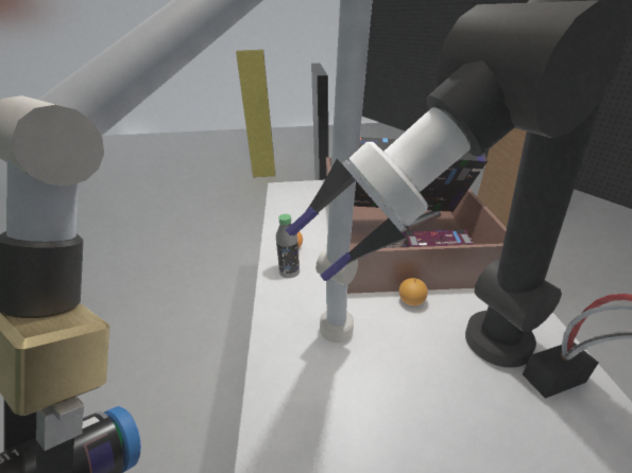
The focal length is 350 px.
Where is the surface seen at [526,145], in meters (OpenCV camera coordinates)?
(0.279, -0.120, 0.466)

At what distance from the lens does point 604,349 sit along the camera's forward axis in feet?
5.629

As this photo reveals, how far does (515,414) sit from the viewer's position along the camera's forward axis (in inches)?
22.57

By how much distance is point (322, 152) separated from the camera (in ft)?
8.692

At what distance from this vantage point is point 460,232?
0.901 m

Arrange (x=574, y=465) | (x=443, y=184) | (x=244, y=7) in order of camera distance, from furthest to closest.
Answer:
1. (x=443, y=184)
2. (x=574, y=465)
3. (x=244, y=7)

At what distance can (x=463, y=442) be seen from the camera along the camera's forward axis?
1.763ft

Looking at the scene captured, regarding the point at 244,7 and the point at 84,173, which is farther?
the point at 244,7

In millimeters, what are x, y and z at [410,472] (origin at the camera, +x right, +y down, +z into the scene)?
(138, 343, 505)

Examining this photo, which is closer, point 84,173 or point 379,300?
point 84,173

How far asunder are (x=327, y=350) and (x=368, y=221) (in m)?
0.521

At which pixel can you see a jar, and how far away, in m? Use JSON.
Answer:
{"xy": [92, 458], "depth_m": 0.310}

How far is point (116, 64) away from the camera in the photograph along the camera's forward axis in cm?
26.0

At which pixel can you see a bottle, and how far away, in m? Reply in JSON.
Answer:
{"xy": [287, 249], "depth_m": 0.840}

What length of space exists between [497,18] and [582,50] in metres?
0.066

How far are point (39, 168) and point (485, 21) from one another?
13.63 inches

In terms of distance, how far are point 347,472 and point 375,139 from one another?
68.3 cm

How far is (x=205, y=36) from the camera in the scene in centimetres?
30.0

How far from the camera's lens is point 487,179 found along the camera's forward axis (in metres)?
2.105
